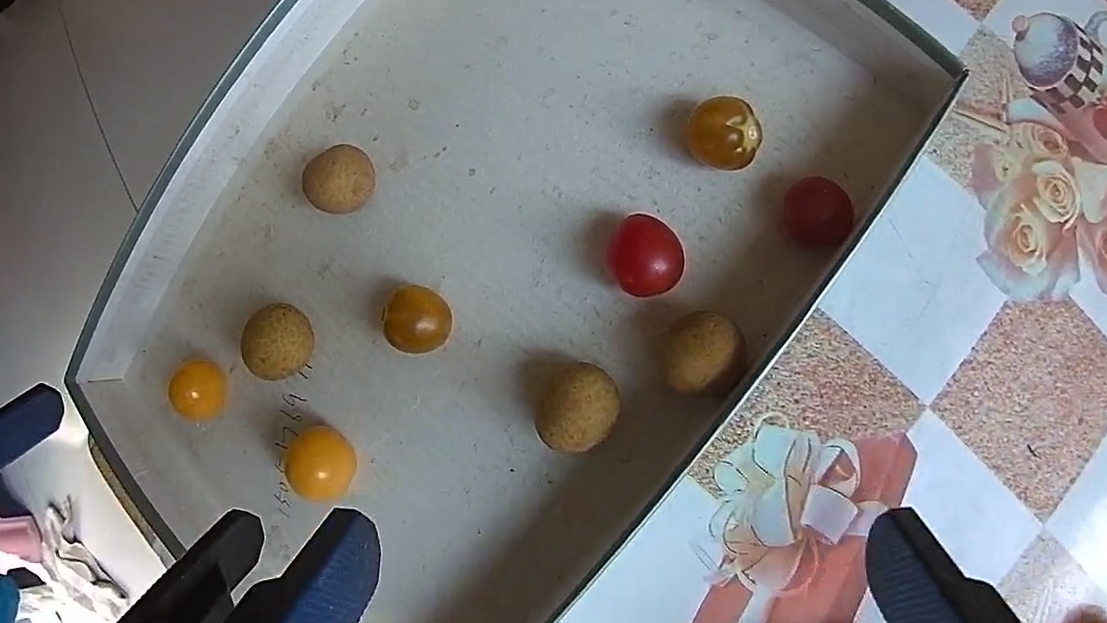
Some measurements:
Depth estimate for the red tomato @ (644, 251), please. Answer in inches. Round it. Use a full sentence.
The red tomato @ (644, 251) is at a depth of 7 inches.

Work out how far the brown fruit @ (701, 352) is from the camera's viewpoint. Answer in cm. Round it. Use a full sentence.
The distance from the camera to the brown fruit @ (701, 352) is 17 centimeters.

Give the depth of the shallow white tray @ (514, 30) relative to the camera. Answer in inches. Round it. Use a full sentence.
The z-distance from the camera to the shallow white tray @ (514, 30) is 8 inches.

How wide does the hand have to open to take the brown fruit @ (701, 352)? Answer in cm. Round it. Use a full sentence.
The brown fruit @ (701, 352) is approximately 2 centimeters in width.

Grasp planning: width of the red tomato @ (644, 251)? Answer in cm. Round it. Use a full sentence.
To fit around the red tomato @ (644, 251), the fingers should spread 2 centimeters.

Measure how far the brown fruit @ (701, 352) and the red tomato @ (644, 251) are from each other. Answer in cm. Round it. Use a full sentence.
Taking depth into account, the brown fruit @ (701, 352) and the red tomato @ (644, 251) are 3 centimeters apart.

